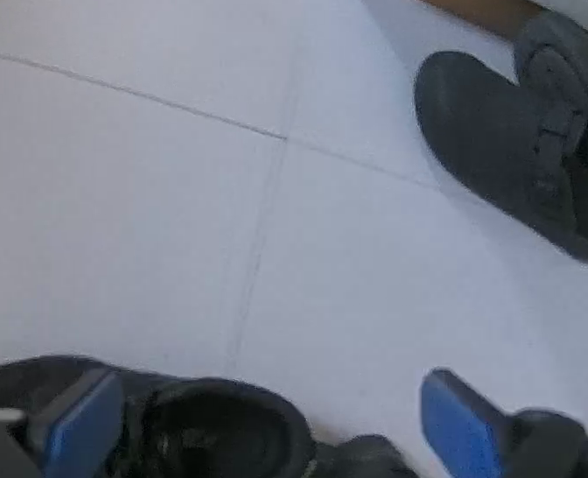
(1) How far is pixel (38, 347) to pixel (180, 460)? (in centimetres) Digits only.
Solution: 15.3
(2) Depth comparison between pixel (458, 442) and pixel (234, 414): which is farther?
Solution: pixel (234, 414)
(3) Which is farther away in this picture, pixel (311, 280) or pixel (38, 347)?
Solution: pixel (311, 280)
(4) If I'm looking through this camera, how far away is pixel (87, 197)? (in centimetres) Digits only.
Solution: 53.3
